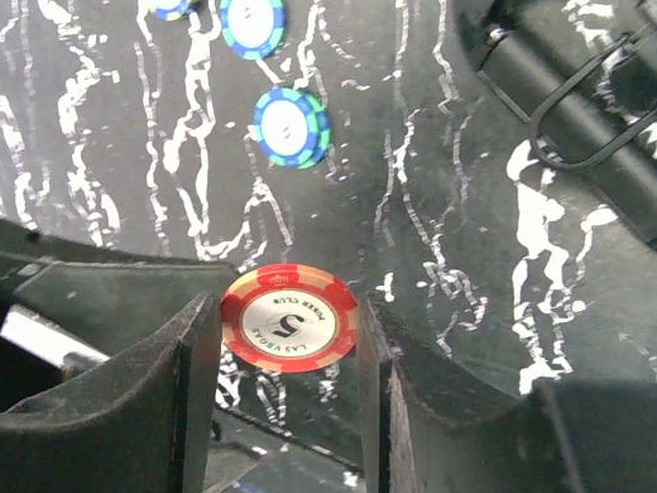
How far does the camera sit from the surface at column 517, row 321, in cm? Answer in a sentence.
From where the picture was taken, the surface at column 517, row 321 is about 25.2 cm away.
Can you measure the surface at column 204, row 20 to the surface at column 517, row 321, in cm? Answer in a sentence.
The surface at column 204, row 20 and the surface at column 517, row 321 are 22.2 cm apart.
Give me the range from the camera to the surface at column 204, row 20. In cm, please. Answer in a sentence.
Looking through the camera, the surface at column 204, row 20 is about 29.1 cm away.
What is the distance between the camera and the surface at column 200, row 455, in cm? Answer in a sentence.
The estimated depth of the surface at column 200, row 455 from the camera is 10.9 cm.
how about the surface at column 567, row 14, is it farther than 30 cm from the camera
no
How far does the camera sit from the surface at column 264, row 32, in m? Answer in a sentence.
Measured from the camera, the surface at column 264, row 32 is 0.269 m away.
